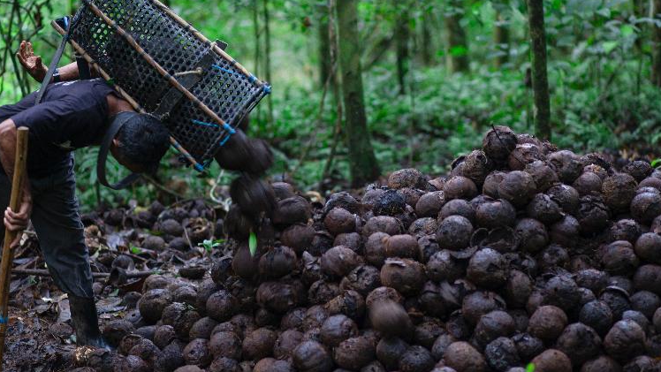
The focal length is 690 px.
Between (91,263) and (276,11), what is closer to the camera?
(91,263)

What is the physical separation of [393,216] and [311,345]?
106 cm

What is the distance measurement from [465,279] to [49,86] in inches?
103

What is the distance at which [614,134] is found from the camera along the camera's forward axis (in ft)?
24.7

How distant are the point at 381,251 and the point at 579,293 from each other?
1077mm

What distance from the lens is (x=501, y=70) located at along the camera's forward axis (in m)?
10.2

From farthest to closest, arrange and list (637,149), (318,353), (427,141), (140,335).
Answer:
1. (427,141)
2. (637,149)
3. (140,335)
4. (318,353)

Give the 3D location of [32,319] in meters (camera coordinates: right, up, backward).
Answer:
(-2.11, -0.95, -4.90)

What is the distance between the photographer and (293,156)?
9121mm

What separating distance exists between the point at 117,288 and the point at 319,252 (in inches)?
77.8

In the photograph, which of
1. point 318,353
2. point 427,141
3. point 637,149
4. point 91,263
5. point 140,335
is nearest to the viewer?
point 318,353

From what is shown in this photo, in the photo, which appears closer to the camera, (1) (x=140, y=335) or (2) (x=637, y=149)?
(1) (x=140, y=335)

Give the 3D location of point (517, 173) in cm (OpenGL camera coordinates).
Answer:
(107, 7, -392)

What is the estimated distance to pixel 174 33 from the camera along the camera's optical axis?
12.6ft

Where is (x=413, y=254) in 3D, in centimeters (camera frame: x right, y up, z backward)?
(46, -38, -386)

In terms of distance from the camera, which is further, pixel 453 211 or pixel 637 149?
pixel 637 149

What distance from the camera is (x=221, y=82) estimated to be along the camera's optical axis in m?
3.77

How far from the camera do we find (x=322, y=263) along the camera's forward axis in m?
4.01

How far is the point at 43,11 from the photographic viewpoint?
9.12 m

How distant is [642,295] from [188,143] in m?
2.55

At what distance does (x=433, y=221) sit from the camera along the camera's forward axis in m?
4.09

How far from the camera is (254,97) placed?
145 inches

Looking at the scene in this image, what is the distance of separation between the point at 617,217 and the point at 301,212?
6.12 ft
